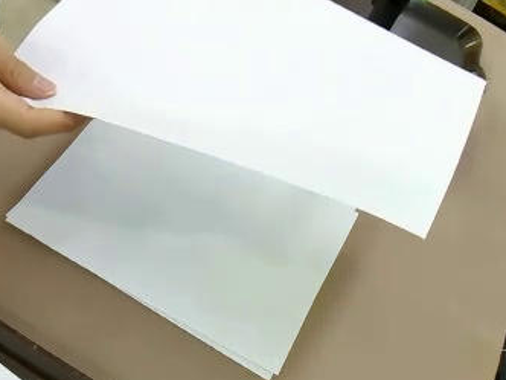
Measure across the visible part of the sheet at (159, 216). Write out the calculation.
Physical size: about 29.3 cm
Edges: (54, 164), (314, 295)
Apparent size = sqrt((314 - 54)^2 + (295 - 164)^2) = 291 px
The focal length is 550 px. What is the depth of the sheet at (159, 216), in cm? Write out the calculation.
Depth = focal length * physical size / apparent size = 550 * 29.3 / 291 = 55.4 cm
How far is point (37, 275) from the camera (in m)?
0.498
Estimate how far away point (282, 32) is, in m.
0.390
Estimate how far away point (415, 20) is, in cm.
71.7
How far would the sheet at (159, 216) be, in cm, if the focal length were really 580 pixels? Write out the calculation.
Depth = focal length * physical size / apparent size = 580 * 29.3 / 291 = 58.4 cm
